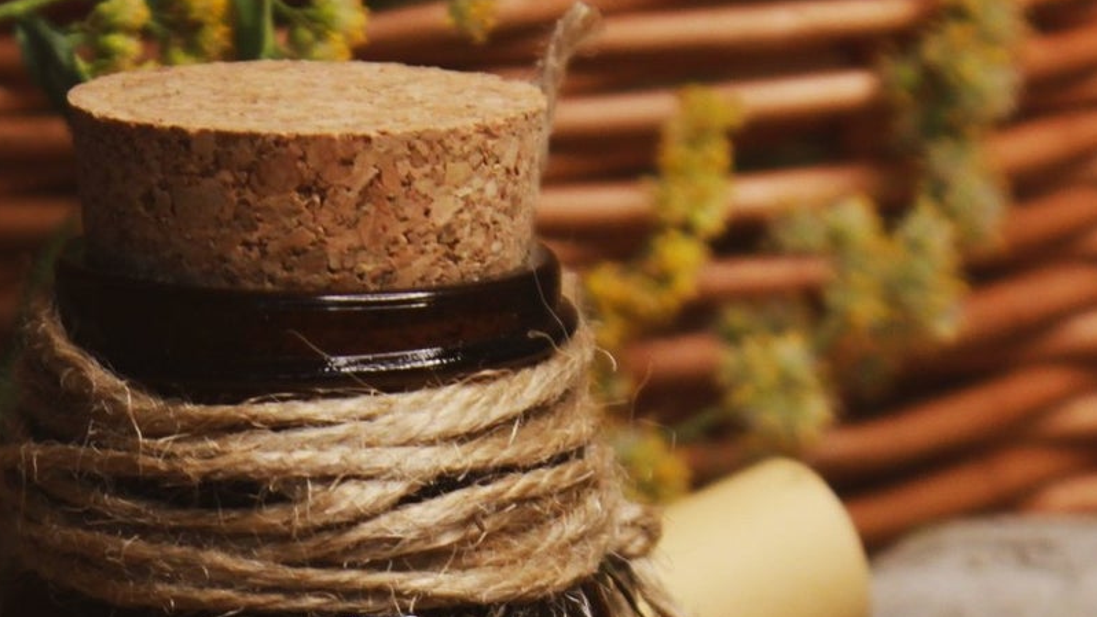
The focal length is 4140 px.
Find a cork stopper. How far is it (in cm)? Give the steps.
Position in the image: (308, 176)
Edges: (83, 171), (538, 176)
Apparent size = √((538 - 83)² + (176 - 171)²) = 455 px
Physical size ≈ 3.4 cm
Depth = focal length · physical size / apparent size = 4140 · 3.4 / 455 = 30.9 cm
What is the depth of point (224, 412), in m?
0.307
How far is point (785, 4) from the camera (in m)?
0.414
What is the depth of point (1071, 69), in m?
0.431
